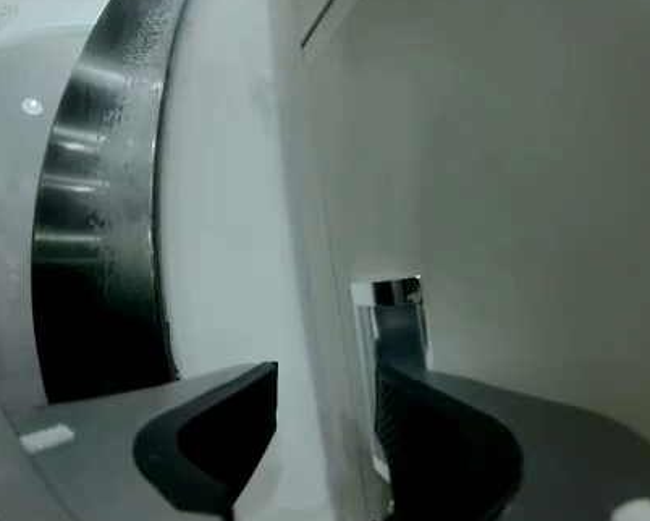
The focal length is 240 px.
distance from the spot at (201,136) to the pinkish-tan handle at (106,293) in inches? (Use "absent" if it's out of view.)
absent
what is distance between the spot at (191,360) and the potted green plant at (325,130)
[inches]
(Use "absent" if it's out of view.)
absent
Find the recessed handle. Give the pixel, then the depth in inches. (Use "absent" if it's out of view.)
(398,321), 4in
